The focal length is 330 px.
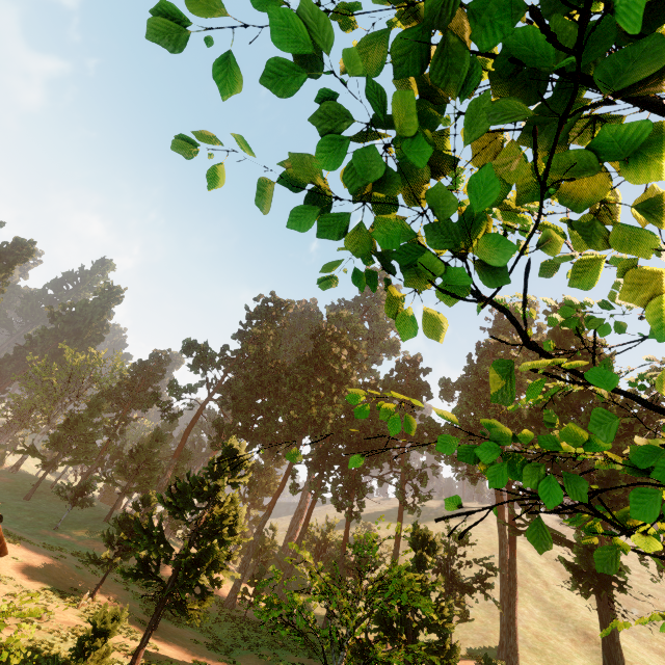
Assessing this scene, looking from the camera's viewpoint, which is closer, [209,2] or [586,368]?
[209,2]

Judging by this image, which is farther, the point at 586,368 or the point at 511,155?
the point at 586,368

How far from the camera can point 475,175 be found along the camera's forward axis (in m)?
1.72

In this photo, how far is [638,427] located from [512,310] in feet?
89.0

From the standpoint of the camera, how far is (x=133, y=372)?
5550cm

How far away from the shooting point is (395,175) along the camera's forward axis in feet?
6.06

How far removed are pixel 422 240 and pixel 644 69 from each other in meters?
1.53

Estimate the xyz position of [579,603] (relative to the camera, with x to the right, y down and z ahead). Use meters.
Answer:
(30.71, 33.68, 41.38)

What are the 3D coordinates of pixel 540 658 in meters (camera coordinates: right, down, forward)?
(18.60, 29.08, 29.69)

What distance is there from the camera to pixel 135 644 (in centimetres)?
1591

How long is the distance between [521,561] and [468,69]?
223ft

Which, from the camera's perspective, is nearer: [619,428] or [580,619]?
[619,428]

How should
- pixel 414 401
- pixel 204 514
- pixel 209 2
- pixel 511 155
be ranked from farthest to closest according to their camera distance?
pixel 204 514
pixel 414 401
pixel 511 155
pixel 209 2

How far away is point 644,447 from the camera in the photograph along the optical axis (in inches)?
90.0

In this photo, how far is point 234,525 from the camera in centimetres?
1339

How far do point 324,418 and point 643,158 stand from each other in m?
35.0

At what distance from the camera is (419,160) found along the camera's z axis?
5.72ft

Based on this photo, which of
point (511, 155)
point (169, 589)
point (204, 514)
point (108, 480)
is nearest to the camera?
point (511, 155)

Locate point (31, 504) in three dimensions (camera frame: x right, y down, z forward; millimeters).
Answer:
(-35141, 20090, 38844)

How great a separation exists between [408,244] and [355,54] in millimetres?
1026

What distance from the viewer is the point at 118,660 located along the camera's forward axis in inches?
535

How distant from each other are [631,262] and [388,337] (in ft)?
225

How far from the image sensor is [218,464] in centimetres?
1459
